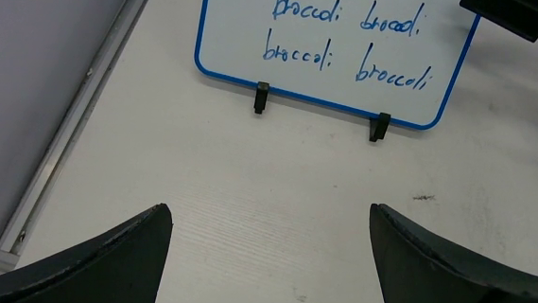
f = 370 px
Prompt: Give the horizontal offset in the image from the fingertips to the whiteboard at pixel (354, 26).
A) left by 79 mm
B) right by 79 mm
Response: B)

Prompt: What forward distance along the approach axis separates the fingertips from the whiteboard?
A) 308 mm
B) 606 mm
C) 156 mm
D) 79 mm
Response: A)

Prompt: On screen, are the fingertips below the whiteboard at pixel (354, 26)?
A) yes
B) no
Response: A)

